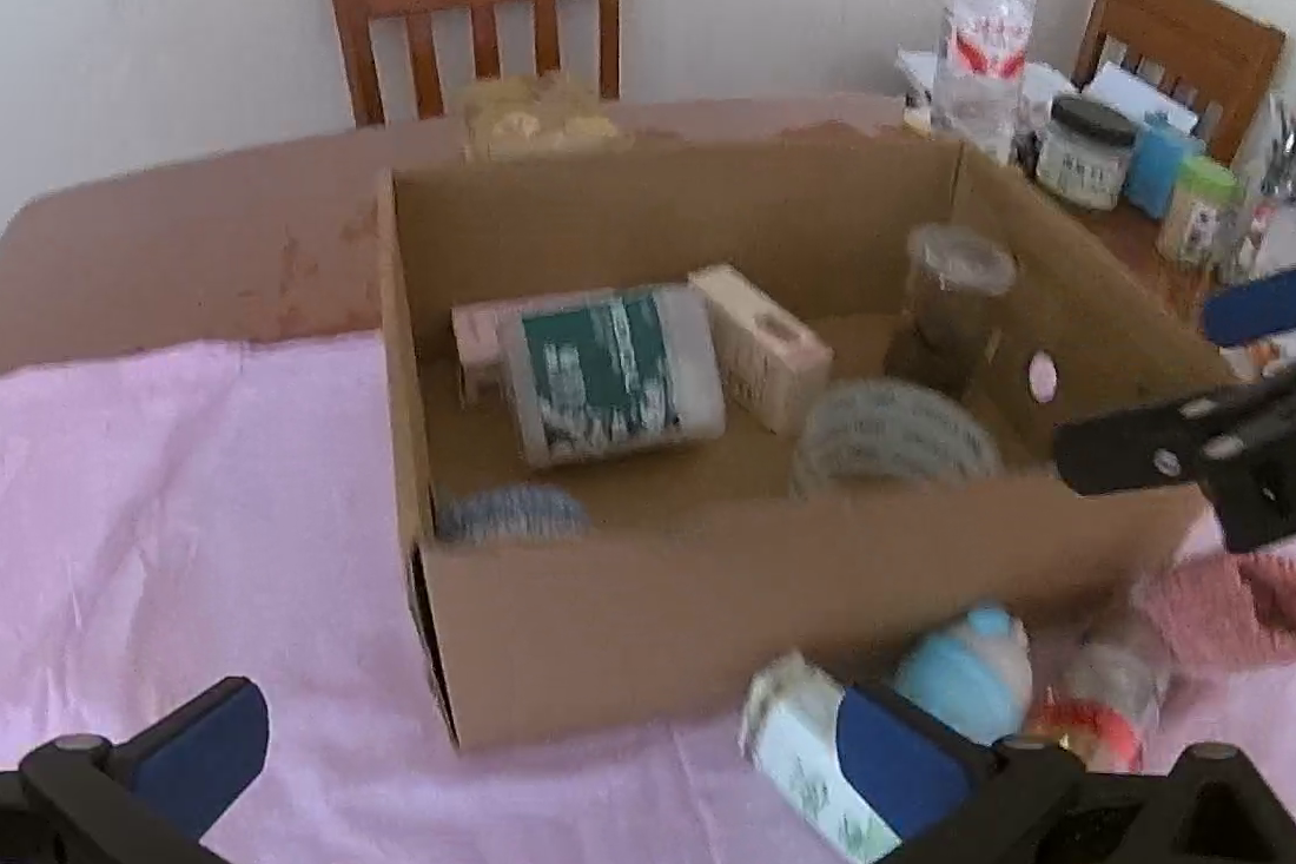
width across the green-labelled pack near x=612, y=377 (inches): 3.3
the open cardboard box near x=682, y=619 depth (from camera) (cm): 22.9
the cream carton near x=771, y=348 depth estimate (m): 0.358
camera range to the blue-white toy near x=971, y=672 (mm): 240
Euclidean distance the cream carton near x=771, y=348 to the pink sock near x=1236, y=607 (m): 0.213
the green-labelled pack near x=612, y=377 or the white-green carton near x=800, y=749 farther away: green-labelled pack
